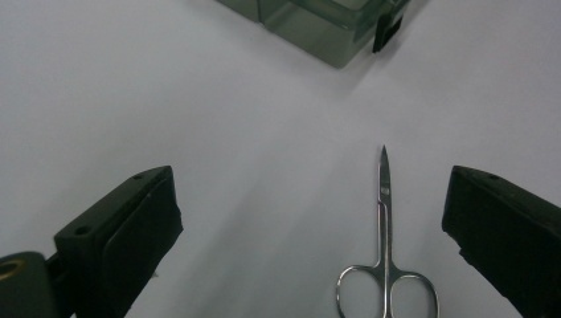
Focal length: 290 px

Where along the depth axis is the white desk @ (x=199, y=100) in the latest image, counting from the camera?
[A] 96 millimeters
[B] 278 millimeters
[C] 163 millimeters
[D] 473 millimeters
[C] 163 millimeters
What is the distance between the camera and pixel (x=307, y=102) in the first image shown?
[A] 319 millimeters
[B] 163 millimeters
[B] 163 millimeters
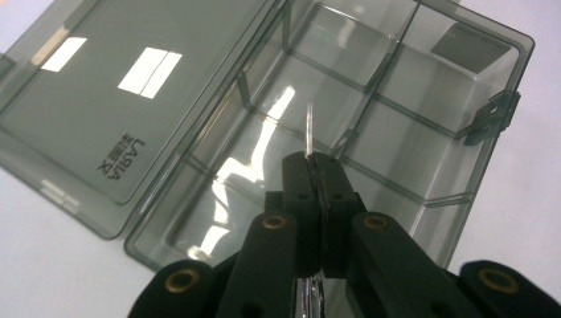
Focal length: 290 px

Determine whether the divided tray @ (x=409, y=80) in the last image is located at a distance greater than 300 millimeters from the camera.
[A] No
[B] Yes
[A] No
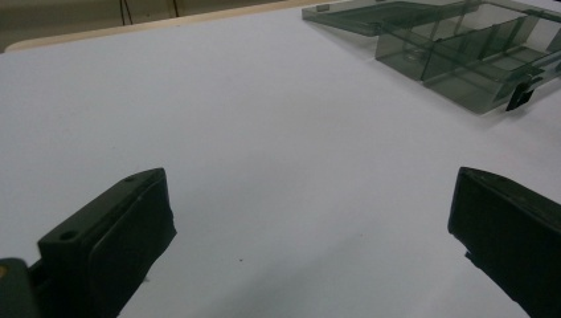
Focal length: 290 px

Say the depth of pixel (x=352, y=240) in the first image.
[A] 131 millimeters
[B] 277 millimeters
[A] 131 millimeters
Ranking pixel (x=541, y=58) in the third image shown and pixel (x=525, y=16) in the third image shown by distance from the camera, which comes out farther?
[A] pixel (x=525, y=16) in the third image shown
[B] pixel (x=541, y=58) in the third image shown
[A] pixel (x=525, y=16) in the third image shown
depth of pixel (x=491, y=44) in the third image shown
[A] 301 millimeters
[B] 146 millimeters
[A] 301 millimeters
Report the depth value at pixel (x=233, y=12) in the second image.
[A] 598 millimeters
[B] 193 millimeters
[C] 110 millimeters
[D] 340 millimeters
[B] 193 millimeters
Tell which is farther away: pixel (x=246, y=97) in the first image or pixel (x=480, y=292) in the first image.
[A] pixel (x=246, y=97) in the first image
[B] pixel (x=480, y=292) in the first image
[A] pixel (x=246, y=97) in the first image
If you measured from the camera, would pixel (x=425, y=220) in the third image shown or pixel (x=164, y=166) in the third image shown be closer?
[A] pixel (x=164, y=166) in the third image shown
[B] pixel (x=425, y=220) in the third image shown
[B] pixel (x=425, y=220) in the third image shown
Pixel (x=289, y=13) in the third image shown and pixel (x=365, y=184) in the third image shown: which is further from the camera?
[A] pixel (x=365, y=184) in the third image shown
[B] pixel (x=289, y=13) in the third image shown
[B] pixel (x=289, y=13) in the third image shown
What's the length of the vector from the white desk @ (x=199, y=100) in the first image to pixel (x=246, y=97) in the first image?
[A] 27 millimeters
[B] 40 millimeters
[A] 27 millimeters
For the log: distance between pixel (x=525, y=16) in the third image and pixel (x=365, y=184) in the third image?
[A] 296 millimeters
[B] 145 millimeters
[A] 296 millimeters
